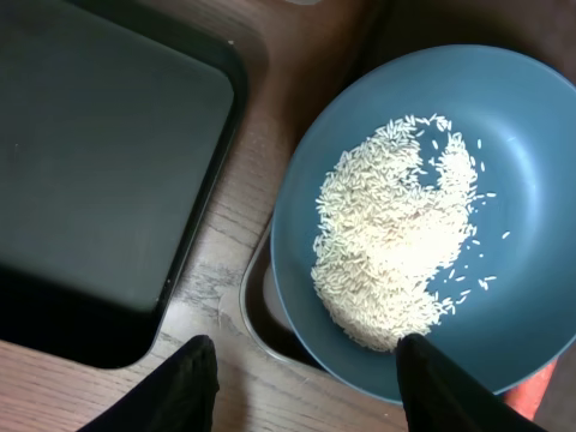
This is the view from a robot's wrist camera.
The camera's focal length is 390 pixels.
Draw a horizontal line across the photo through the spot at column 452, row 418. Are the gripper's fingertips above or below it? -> above
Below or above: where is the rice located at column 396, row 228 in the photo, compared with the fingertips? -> above
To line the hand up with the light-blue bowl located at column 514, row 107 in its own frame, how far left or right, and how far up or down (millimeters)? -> right by 120 millimeters, then up by 30 millimeters
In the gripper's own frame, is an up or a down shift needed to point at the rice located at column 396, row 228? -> down
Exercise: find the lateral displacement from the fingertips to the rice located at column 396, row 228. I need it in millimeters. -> right by 57 millimeters
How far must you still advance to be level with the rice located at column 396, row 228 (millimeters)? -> 147 millimeters
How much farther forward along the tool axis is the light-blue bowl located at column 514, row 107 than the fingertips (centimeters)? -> 15.9 centimeters
